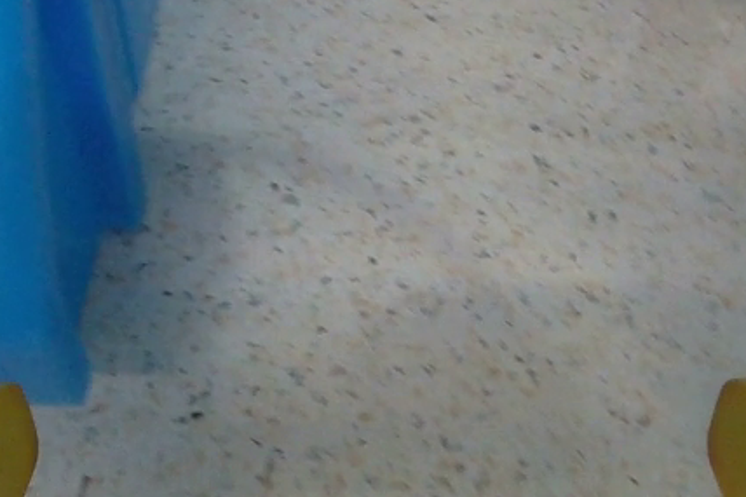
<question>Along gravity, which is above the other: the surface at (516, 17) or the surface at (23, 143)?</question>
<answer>The surface at (23, 143)</answer>
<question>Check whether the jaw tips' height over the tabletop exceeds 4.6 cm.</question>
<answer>Yep</answer>
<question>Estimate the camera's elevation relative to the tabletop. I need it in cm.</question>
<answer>16.5 cm</answer>
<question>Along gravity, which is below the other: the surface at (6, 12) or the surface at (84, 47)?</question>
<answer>The surface at (84, 47)</answer>
